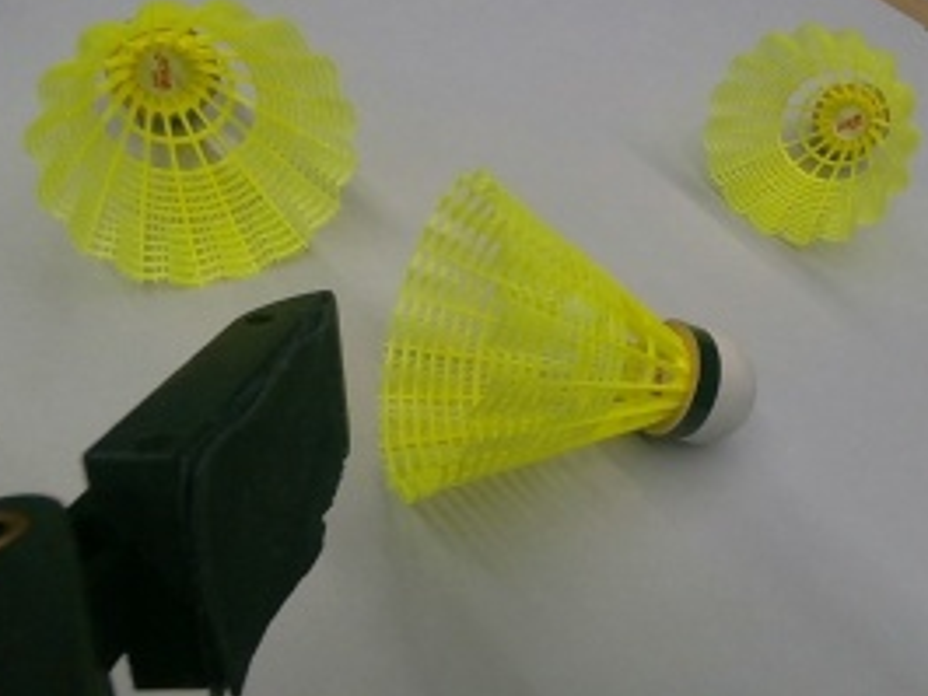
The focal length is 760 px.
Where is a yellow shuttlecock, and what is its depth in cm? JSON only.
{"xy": [187, 134], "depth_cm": 19.9}
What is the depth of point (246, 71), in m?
0.192
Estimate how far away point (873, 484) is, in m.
0.190
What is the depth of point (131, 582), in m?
0.063
